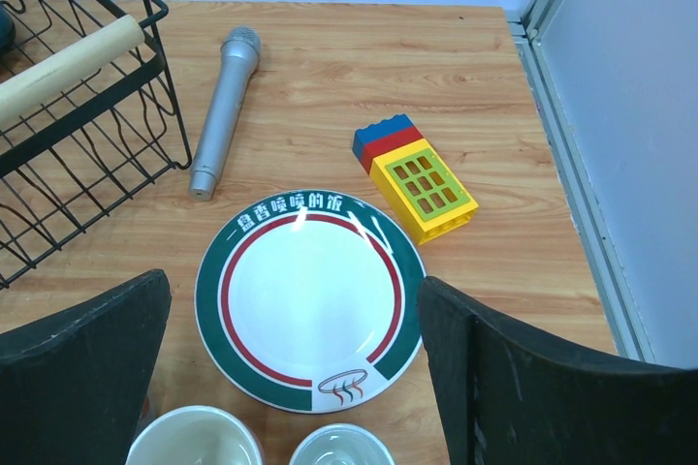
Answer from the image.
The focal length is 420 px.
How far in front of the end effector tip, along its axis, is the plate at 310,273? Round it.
Roughly 0.13 metres.
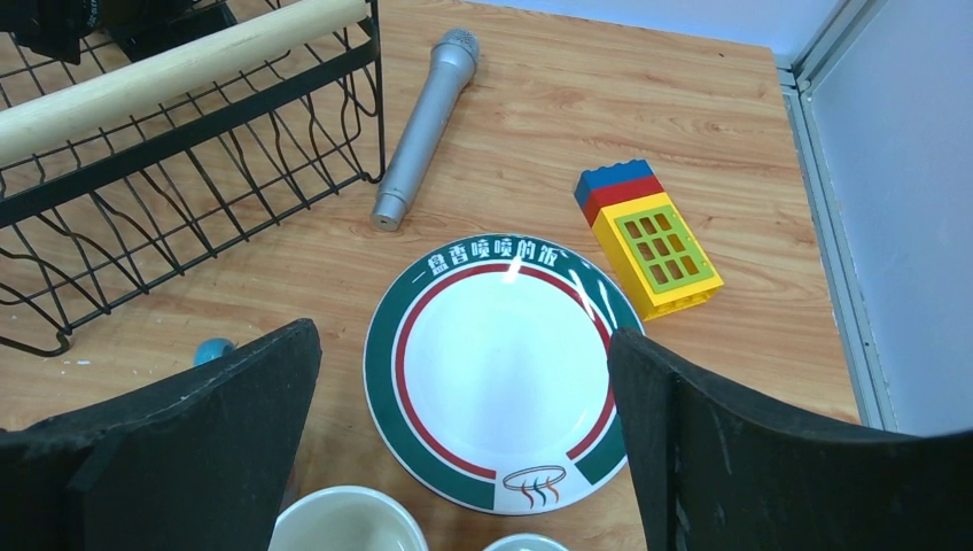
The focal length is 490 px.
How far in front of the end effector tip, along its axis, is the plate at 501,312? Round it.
Roughly 0.13 metres.
